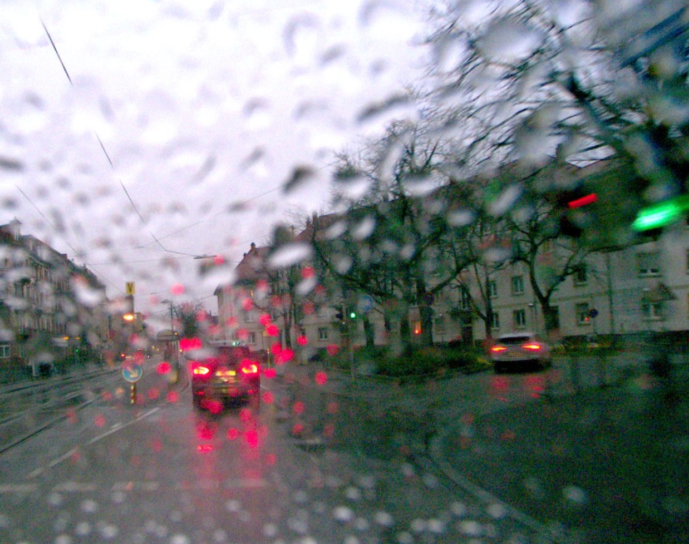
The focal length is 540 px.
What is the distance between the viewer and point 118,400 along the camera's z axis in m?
14.6

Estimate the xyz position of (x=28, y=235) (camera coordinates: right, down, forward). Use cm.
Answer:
(-4311, -552, 6708)

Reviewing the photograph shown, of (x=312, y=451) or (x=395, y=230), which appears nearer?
(x=312, y=451)

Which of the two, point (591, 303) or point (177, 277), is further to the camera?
point (591, 303)

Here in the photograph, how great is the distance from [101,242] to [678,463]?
48.6ft

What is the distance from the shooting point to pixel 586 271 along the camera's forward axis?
154 feet

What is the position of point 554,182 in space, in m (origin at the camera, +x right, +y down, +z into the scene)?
(1.62, -0.69, 5.08)

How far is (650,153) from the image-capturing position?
190 inches

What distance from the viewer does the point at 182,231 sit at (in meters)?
16.5

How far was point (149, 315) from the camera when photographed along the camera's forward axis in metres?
15.6

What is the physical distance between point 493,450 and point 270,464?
2.93 m

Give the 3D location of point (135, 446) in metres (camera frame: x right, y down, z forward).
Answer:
(-3.29, 2.69, 7.80)

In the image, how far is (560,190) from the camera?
5.04 meters

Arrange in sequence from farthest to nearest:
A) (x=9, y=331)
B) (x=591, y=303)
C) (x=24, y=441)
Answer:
(x=9, y=331), (x=591, y=303), (x=24, y=441)

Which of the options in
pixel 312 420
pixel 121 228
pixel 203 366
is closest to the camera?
pixel 312 420

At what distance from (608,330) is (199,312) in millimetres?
36652

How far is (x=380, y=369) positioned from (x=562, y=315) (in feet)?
98.3

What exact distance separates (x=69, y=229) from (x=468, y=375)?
15794mm

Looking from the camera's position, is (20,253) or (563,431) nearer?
(563,431)

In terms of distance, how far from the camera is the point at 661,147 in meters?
4.84

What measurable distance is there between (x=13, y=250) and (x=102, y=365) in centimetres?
5799

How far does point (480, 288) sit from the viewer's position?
5690 cm

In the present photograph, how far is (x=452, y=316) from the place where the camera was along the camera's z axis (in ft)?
194
